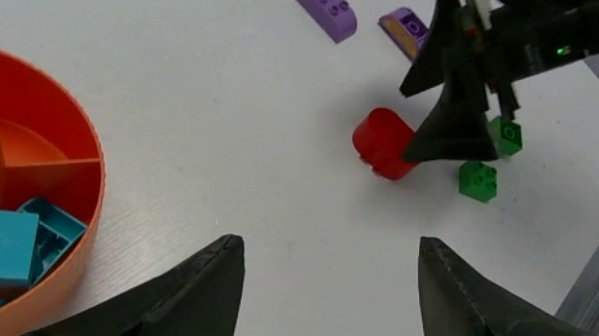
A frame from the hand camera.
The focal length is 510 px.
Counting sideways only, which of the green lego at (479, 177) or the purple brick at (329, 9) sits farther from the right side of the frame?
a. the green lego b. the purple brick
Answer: b
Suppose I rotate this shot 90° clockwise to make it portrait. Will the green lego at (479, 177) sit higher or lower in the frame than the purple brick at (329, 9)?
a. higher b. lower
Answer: b
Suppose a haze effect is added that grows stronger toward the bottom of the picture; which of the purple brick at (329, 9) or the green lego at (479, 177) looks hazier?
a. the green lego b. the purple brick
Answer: a
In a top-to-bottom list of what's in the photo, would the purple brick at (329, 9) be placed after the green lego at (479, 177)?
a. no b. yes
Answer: a
